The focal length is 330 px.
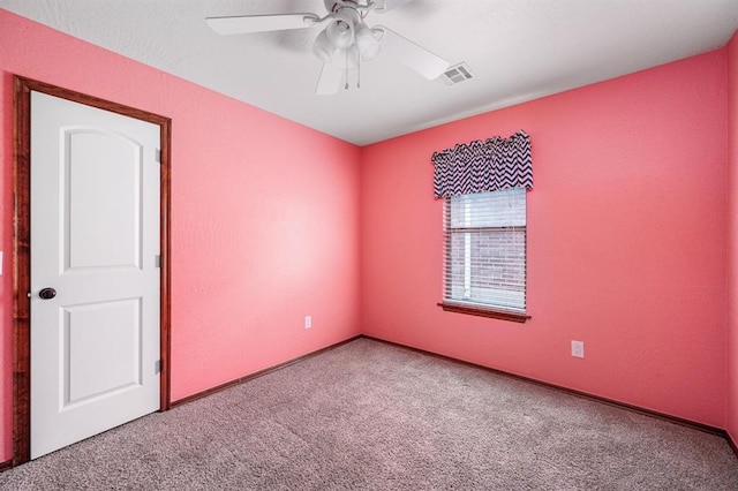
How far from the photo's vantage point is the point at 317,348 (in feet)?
11.9

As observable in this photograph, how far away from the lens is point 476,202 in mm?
3232

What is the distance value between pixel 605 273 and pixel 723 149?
1.03m

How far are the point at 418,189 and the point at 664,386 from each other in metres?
2.59

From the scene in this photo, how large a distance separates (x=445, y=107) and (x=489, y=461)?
2758mm

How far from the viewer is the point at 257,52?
213 cm

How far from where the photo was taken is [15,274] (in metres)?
1.81

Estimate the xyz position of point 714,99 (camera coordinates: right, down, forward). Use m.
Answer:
(2.22, -0.94, 2.10)

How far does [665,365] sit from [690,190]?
3.96 ft

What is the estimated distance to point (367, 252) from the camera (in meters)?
4.15

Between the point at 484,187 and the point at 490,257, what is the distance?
0.68 m

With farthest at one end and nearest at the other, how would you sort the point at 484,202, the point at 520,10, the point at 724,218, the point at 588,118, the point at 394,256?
the point at 394,256, the point at 484,202, the point at 588,118, the point at 724,218, the point at 520,10

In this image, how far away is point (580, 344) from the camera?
2602mm

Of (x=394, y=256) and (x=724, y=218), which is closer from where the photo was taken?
(x=724, y=218)

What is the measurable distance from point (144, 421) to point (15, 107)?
2.06 metres

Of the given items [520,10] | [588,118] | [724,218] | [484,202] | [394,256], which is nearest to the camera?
[520,10]

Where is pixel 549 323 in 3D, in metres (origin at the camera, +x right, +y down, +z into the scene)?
(1.53, 0.66, 2.76)

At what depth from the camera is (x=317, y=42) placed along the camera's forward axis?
166 cm

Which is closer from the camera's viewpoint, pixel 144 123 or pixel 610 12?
pixel 610 12

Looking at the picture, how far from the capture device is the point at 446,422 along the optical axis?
7.30ft

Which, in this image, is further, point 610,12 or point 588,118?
point 588,118

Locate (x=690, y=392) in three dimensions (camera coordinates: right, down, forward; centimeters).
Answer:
(214, 98, 217)

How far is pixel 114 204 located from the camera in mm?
2166
